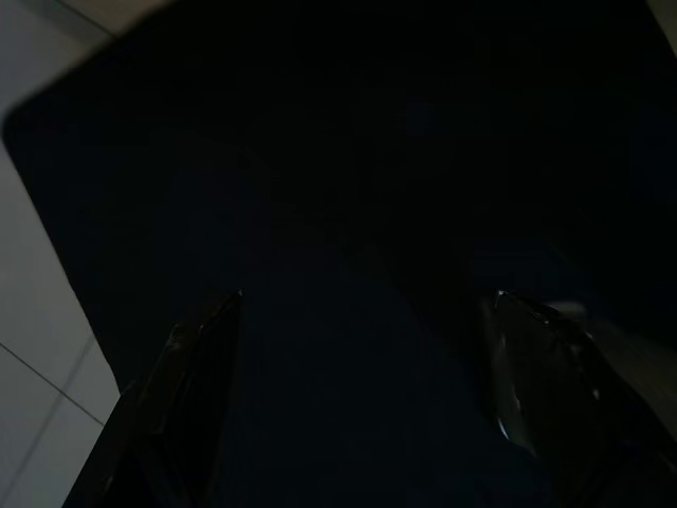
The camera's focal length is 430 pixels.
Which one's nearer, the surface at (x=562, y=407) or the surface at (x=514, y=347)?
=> The surface at (x=562, y=407)
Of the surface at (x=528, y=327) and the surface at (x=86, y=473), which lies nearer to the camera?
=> The surface at (x=86, y=473)
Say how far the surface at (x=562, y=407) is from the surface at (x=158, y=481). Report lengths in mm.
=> Roughly 71 millimeters
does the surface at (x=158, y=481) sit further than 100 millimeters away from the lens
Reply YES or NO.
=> NO
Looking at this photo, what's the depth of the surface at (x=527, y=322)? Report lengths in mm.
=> Roughly 93 millimeters
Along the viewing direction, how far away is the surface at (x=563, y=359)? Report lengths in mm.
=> Roughly 77 millimeters
